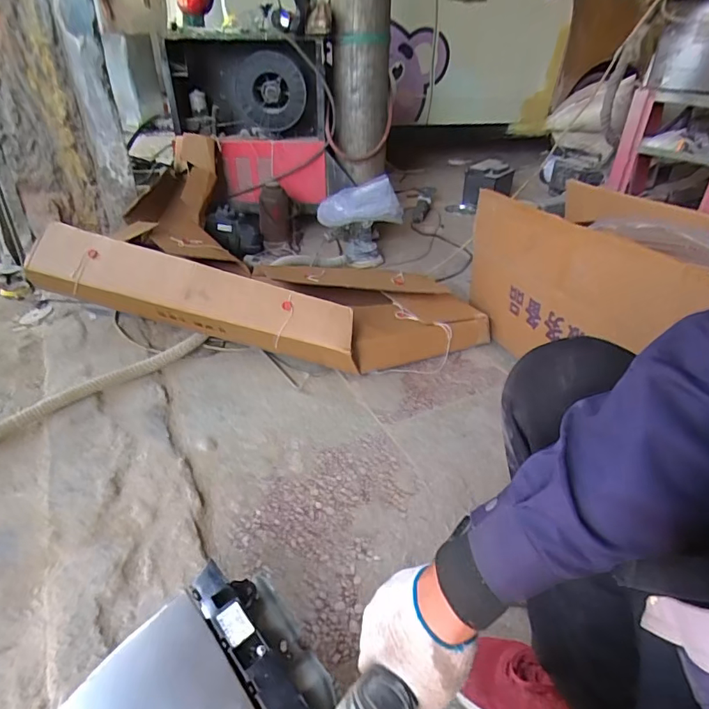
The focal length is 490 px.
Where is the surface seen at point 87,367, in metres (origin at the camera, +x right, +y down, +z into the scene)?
(-0.668, 0.033, 1.224)

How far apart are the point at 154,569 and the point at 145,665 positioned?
0.252m

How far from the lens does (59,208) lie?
1636 millimetres

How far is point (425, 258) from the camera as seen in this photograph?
5.895 feet

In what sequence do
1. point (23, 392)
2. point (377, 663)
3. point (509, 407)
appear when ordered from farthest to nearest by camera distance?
point (23, 392) > point (509, 407) > point (377, 663)

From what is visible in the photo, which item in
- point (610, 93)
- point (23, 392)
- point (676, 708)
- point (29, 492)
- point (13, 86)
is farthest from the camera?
point (610, 93)

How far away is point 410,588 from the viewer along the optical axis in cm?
43.5

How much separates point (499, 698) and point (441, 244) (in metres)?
1.592

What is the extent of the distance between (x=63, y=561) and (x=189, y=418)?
38.1cm

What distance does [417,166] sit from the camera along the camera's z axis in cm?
268.8

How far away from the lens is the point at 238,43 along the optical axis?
1.731 metres

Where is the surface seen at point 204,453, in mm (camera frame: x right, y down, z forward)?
(-310, 204, 1009)

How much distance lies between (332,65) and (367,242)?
710mm

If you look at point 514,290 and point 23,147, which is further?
point 23,147

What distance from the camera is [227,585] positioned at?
651 mm

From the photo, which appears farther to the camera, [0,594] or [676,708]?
[0,594]

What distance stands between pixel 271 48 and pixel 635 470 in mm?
1852

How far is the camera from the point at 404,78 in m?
2.259

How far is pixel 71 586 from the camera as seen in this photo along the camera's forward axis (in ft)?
2.482

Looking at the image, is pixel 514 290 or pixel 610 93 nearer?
pixel 514 290

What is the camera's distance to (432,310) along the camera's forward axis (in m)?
1.317

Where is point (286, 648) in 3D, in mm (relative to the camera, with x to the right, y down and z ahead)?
(-86, 371, 616)

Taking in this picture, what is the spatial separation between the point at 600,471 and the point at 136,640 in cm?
55.3
